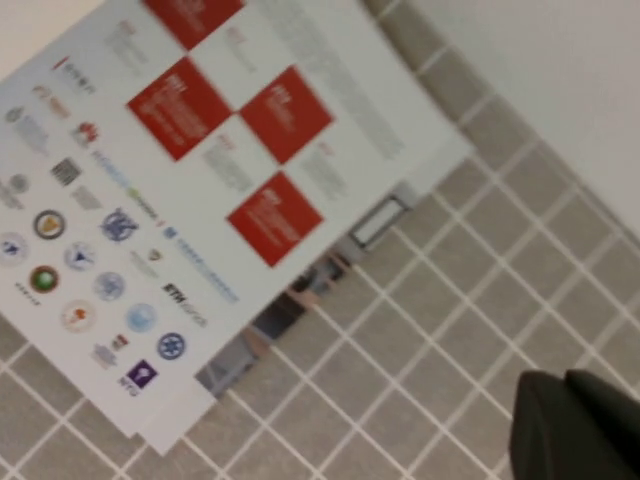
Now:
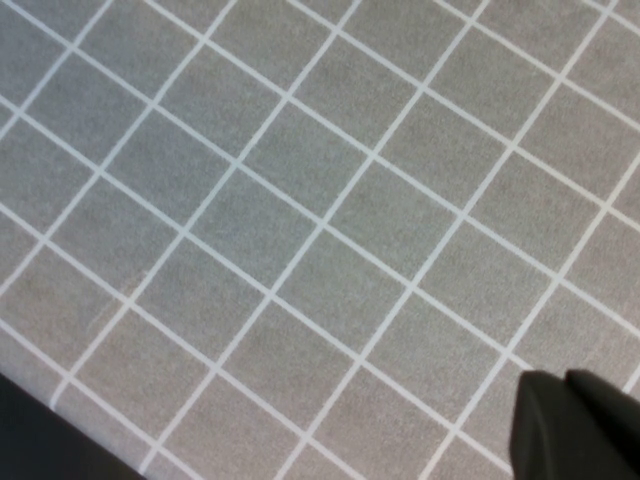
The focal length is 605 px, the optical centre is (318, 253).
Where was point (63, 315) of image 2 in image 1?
out of view
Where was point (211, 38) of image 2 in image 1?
out of view
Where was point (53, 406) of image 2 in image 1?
out of view
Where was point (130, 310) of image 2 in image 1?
out of view
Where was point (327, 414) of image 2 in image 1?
out of view
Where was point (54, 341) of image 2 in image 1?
out of view
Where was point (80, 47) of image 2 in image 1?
out of view
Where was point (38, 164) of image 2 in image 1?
out of view
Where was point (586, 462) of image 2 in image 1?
on the gripper
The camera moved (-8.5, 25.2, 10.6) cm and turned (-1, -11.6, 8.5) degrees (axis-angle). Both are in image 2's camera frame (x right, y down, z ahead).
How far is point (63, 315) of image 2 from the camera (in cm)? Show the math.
Match in image 1: out of view, so can't triangulate
Estimated depth ≈ 27.2 cm
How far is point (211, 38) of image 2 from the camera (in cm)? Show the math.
Match in image 1: out of view, so can't triangulate
Estimated depth ≈ 29.1 cm
